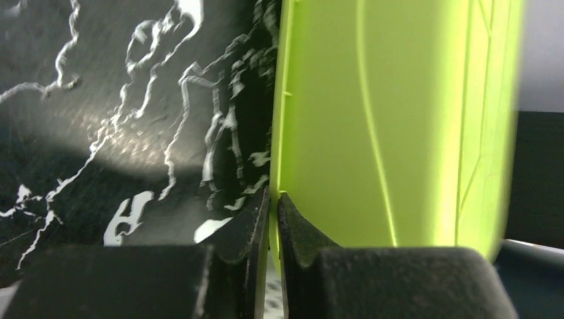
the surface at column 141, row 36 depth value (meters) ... 0.14
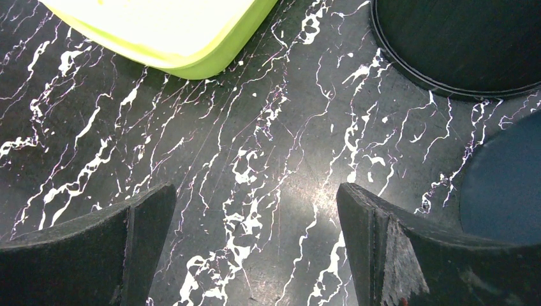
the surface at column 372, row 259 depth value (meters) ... 0.10
